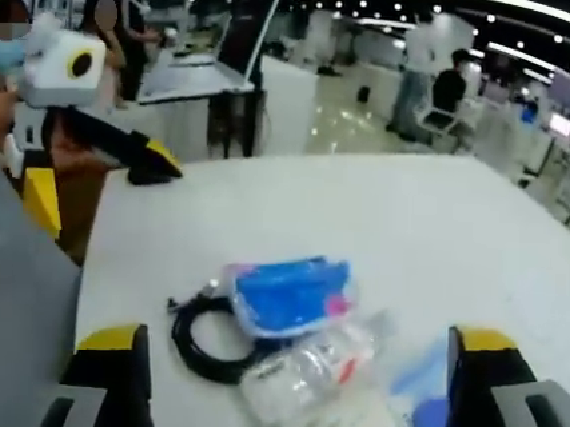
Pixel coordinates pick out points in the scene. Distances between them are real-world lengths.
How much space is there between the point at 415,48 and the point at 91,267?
12.214 feet

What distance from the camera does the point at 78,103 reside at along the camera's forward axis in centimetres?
19.5

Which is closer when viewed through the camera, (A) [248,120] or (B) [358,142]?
(A) [248,120]

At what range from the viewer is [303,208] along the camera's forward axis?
0.485 metres

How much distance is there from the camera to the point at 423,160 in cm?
78.1

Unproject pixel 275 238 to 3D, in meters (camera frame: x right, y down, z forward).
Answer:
(-0.014, 0.036, 0.413)

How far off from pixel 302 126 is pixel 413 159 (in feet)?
4.666

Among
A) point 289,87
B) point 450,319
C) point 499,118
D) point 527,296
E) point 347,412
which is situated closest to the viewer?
point 347,412

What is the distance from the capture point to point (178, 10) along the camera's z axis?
3.426 meters

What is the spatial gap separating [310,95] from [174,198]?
68.87 inches

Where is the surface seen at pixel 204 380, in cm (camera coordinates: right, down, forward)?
(-7.7, 15.9, 22.8)

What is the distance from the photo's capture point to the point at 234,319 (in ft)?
0.958

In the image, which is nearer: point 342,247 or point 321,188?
point 342,247

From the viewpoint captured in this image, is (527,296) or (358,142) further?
(358,142)

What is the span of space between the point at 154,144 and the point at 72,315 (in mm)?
227

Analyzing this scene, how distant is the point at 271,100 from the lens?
1.896m

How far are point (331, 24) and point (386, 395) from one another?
228.61 inches

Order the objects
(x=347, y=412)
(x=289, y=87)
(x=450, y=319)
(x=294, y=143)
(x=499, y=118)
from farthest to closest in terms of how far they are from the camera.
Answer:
(x=499, y=118) → (x=294, y=143) → (x=289, y=87) → (x=450, y=319) → (x=347, y=412)

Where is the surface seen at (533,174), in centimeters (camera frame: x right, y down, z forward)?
(285.8, -43.3, 231.4)

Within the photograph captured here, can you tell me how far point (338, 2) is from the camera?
14.065 feet

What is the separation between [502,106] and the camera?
7.917ft

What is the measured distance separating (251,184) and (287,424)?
0.421m

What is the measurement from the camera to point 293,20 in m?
4.378
